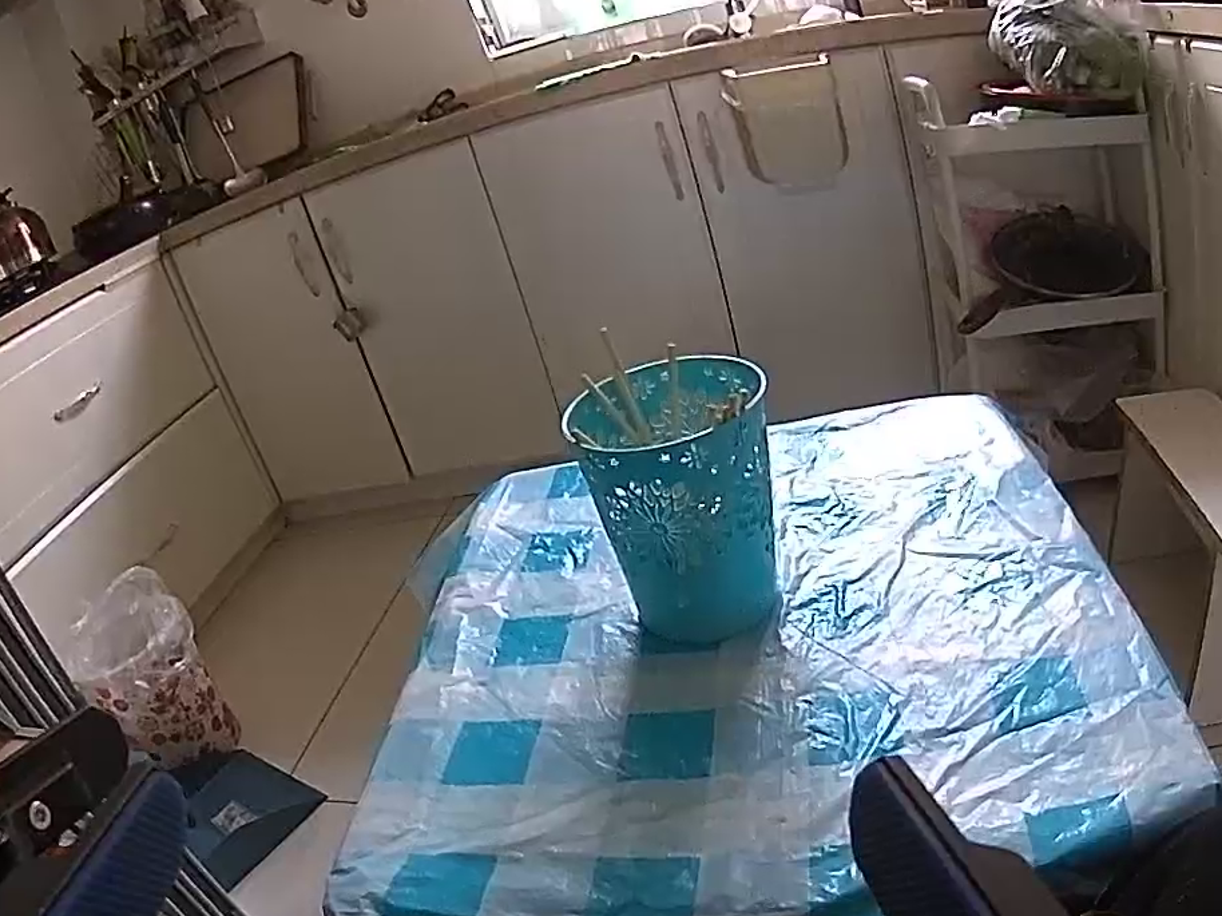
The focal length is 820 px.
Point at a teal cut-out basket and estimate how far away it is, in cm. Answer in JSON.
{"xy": [686, 507], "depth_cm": 47.5}
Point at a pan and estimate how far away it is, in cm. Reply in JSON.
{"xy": [1050, 253], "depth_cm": 104.6}
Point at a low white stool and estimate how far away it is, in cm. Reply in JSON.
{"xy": [1198, 476], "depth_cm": 70.8}
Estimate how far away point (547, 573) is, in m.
0.66
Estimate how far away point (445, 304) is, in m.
1.53
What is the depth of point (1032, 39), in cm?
79.7
